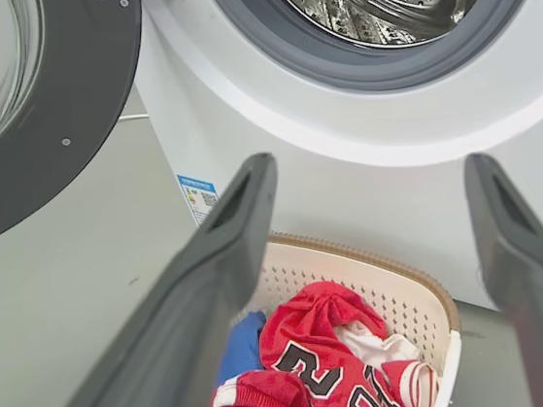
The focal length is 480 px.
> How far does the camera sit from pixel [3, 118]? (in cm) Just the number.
47.9
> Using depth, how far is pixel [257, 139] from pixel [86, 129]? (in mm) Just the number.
179
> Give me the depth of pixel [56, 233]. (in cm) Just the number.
95.4
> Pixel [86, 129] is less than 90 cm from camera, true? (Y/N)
Y
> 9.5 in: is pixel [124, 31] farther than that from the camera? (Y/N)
Y
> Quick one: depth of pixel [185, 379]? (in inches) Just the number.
2.9
